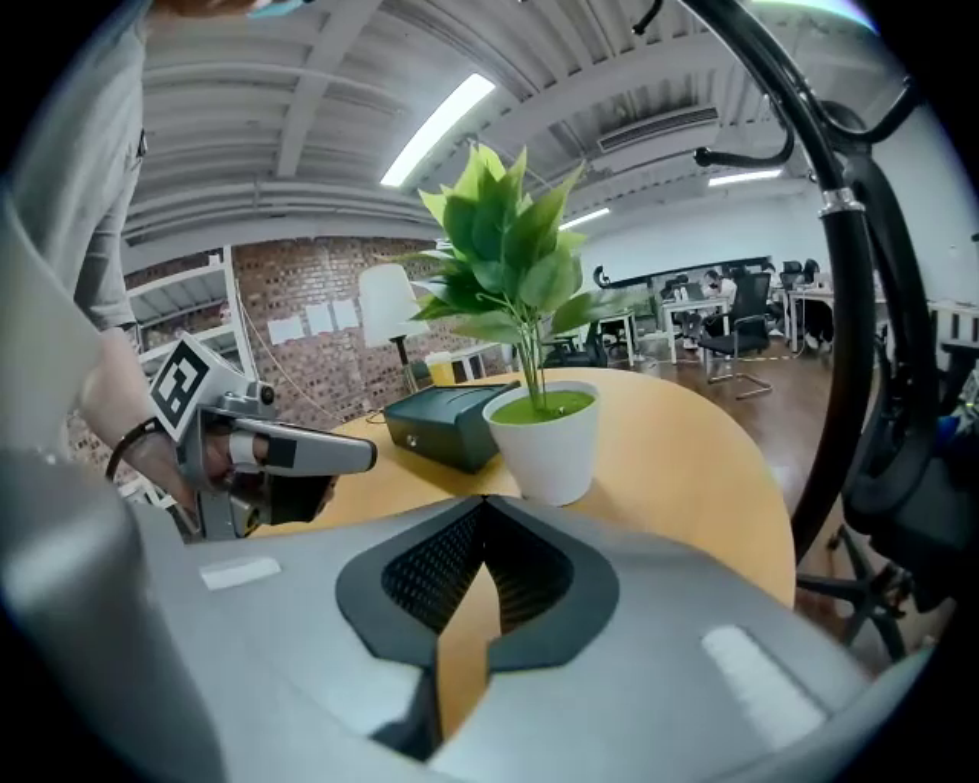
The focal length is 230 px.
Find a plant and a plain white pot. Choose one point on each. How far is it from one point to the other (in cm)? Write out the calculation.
Plant: pixel (511, 269), depth ≈ 16.8 cm
Plain white pot: pixel (548, 458), depth ≈ 17.7 cm
Gap across the image ≈ 15.1 cm
Depth gap = 17.7 - 16.8 = 0.9 cm
Distance = sqrt(gap across the image^2 + depth gap^2) = sqrt(15.1^2 + 0.9^2) = 15.1 cm
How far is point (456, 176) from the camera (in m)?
1.981
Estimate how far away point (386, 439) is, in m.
0.485
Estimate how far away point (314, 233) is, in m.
1.759
